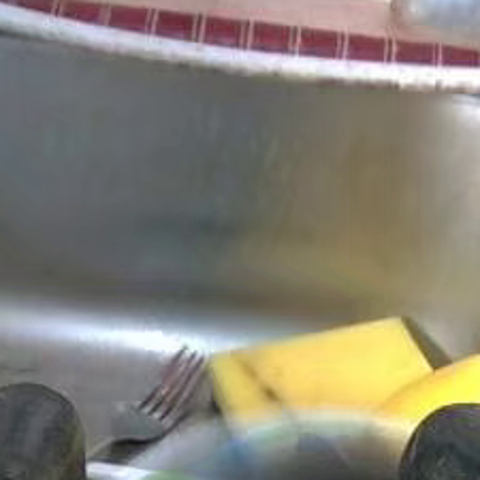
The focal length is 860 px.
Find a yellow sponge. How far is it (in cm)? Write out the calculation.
Position in the image: (342, 368)
Edge pixels: (217, 397), (424, 355)
Size in pixels = sqrt((424 - 217)^2 + (397 - 355)^2) = 211 px
True size ≈ 9.4 cm
Distance = focal length * true size / size in pixels = 860 * 9.4 / 211 = 38.3 cm
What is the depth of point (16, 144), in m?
0.360
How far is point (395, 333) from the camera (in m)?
0.388
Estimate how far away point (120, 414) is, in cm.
38.8
